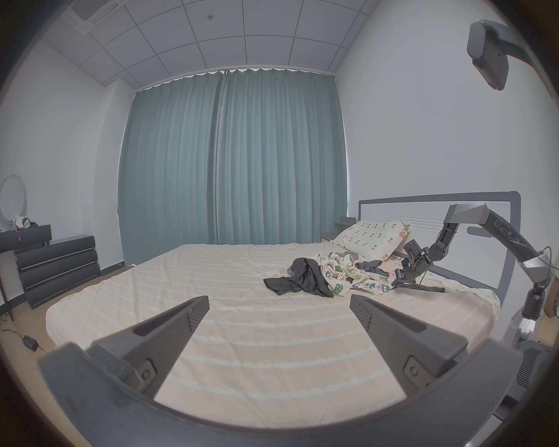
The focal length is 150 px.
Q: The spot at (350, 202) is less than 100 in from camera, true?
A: Yes
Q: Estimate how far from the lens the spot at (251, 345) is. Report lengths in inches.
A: 13.3 in
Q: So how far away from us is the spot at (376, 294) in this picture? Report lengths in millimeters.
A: 538 mm
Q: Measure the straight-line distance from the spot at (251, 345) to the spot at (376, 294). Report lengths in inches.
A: 20.9 in
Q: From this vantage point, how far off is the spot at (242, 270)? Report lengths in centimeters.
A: 86.9 cm
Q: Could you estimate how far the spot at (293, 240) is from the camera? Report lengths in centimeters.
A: 186.3 cm
